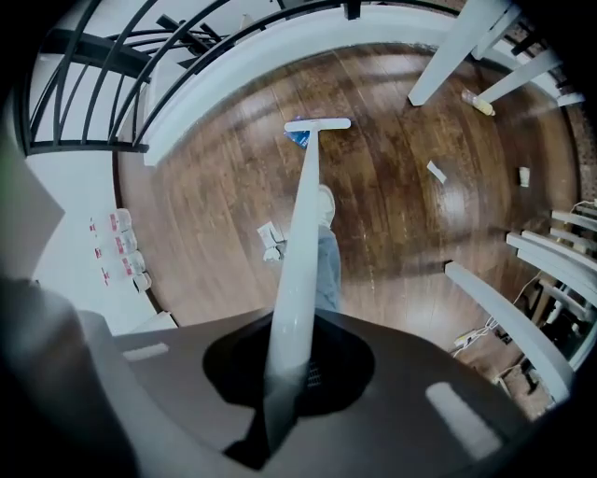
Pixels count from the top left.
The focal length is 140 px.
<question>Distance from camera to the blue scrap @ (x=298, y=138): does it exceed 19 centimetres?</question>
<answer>Yes</answer>
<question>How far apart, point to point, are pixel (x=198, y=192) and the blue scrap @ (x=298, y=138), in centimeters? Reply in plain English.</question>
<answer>They're about 62.2 centimetres apart.</answer>
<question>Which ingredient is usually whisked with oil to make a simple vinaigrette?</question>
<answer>Vinegar</answer>
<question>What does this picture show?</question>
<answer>It is a fisheye view looking down at a dark wooden floor with small litter on it, a long white T-shaped tool in the middle, and white furniture legs and black railings around the edges.</answer>
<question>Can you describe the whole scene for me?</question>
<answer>A wide, rounded view looks down on a shiny brown wood floor scattered with small pieces of litter, with a long pale tool with a crossbar at its end reaching across the middle. A person's leg and light-coloured shoe are partly hidden behind the tool. Black curved railings stand at the upper left, white containers with red markings sit on the left, and white furniture legs and some cables are on the right.</answer>
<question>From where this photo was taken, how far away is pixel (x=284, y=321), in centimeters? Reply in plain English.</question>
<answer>Around 8.0 centimetres.</answer>
